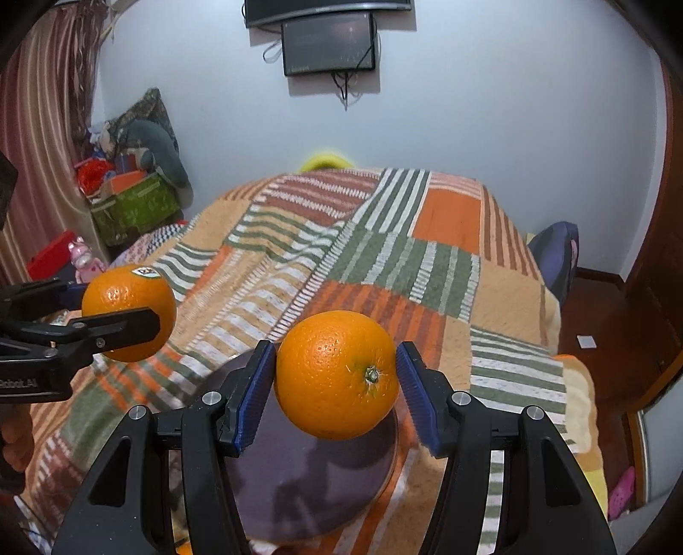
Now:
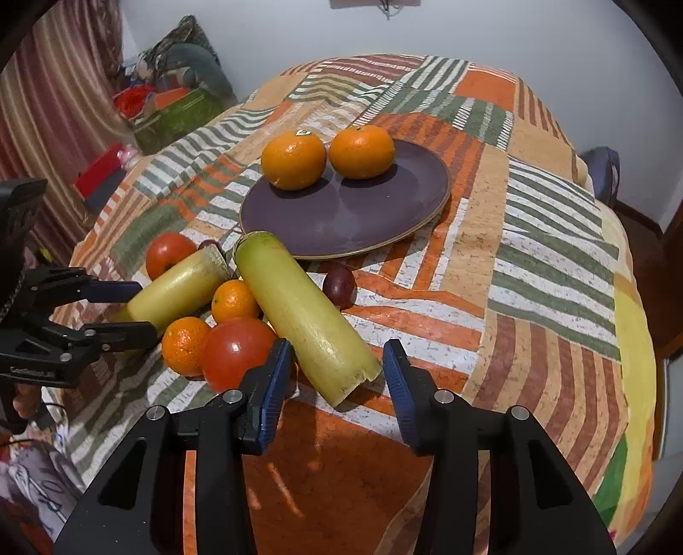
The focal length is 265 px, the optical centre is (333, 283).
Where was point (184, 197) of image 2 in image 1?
[120, 389]
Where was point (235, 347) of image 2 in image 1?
out of view
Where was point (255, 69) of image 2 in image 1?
[210, 159]
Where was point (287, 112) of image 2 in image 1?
[225, 264]
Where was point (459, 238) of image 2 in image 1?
[400, 507]
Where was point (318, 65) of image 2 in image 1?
[263, 189]
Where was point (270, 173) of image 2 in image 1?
hidden
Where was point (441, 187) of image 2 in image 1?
[386, 453]
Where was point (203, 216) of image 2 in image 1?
hidden
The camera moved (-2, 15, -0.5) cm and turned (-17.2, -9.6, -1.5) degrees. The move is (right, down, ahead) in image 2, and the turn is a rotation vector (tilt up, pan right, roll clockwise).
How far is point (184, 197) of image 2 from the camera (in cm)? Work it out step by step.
In image 1: (120, 389)
Lens distortion: too large to triangulate
Depth ≈ 28.2 cm
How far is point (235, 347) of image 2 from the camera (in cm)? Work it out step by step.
In image 1: out of view, so can't triangulate
Depth ≈ 11.6 cm
